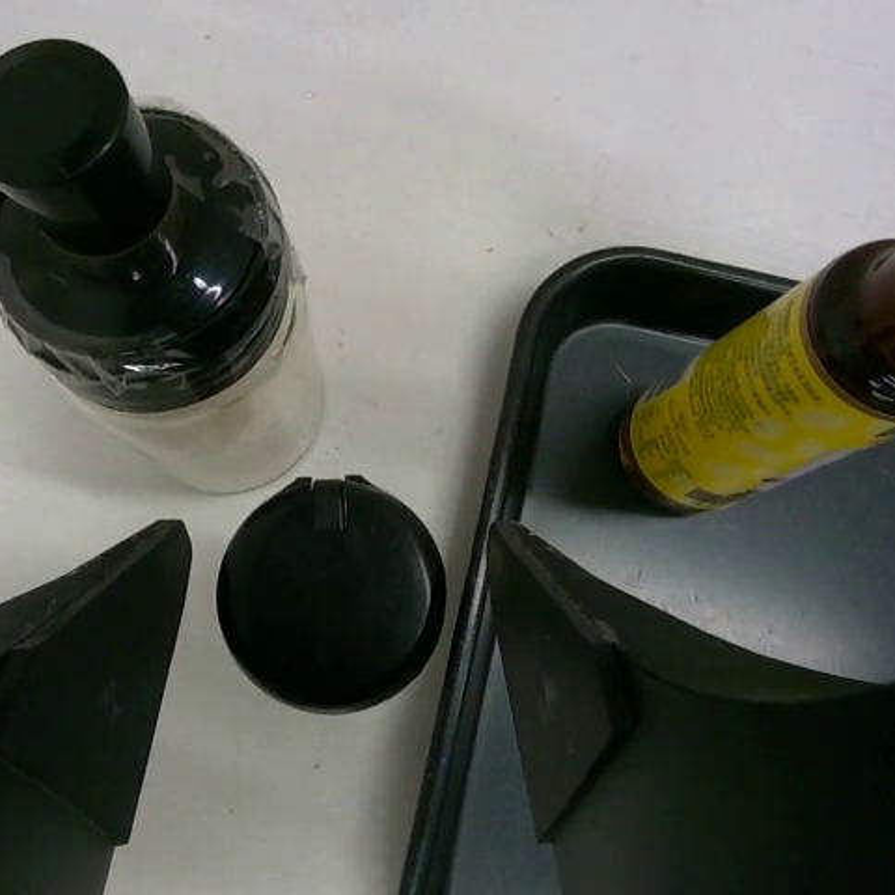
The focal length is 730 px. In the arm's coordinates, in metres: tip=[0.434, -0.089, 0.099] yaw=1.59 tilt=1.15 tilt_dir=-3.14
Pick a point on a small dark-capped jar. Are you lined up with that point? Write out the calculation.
Small dark-capped jar: at (330, 595)
Spot straight below the gripper: (334, 538)
Gap right in the image ≈ 0.000 m
Gap up in the image ≈ -0.013 m
Image right, in the arm's axes = (cos(yaw), sin(yaw)) = (cos(1.59), sin(1.59)) = (-0.019, 1.000)
Image up, in the arm's axes = (-sin(yaw), cos(yaw)) = (-1.000, -0.019)
Move = gap right × image right + gap up × image up = 0.000 × (-0.019, 1.000) + (-0.013) × (-1.000, -0.019) = (0.013, 0.000) m
Goal = tip + move = (0.434, -0.089) + (0.013, 0.000) = (0.447, -0.089) m
Distance to move = √(0.013² + 0.000²) = 0.013 m
Lined up (within 0.02 m)? 0.013 < 0.02, so yes
